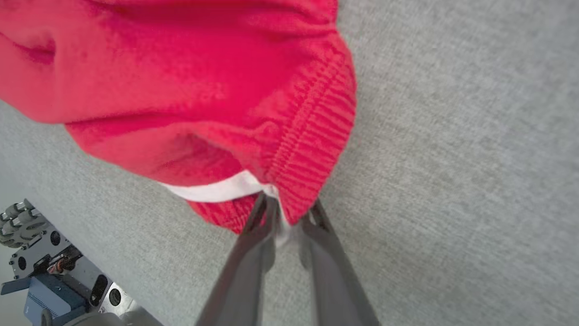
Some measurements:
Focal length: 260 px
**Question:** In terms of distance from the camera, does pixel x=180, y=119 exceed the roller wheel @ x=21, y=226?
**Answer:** nope

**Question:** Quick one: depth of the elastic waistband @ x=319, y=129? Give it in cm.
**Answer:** approximately 9.3 cm

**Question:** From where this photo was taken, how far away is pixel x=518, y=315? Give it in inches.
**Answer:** approximately 3.6 in

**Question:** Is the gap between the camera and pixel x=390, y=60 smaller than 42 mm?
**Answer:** nope

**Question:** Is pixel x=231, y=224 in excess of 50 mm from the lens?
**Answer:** yep

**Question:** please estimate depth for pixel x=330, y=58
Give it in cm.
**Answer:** approximately 9.7 cm

